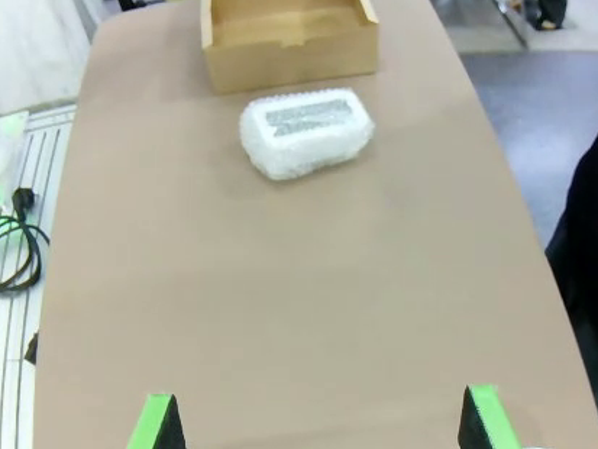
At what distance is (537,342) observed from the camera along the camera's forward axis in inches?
20.11

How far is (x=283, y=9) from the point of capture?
0.847 meters

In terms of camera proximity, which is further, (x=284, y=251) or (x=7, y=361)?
(x=7, y=361)

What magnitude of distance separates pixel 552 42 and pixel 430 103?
196.0 centimetres

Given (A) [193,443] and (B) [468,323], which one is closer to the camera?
(A) [193,443]

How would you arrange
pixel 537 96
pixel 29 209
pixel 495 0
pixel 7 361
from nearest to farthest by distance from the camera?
pixel 7 361 < pixel 29 209 < pixel 537 96 < pixel 495 0

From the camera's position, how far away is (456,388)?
493 mm

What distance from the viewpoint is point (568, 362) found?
49.4 centimetres

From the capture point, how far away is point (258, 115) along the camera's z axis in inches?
24.42

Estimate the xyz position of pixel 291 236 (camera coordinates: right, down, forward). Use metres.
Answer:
(-0.008, 0.014, 0.607)

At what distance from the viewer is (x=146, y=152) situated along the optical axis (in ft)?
2.302

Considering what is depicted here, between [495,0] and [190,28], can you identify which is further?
[495,0]

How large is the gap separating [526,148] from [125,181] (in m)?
1.622

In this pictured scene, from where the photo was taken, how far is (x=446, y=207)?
614mm

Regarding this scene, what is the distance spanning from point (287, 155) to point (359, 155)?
11.1cm

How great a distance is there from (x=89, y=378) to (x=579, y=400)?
0.521 metres

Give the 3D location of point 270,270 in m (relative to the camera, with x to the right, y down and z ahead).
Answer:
(-0.032, 0.050, 0.585)

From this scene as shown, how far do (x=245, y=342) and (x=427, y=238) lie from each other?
0.776 feet

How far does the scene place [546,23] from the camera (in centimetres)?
227.0

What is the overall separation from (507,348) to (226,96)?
50.9cm

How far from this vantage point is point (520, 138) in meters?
1.888

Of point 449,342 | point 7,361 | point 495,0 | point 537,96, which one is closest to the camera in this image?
point 449,342

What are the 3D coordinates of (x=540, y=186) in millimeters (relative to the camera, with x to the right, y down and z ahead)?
(864, -146, 1759)
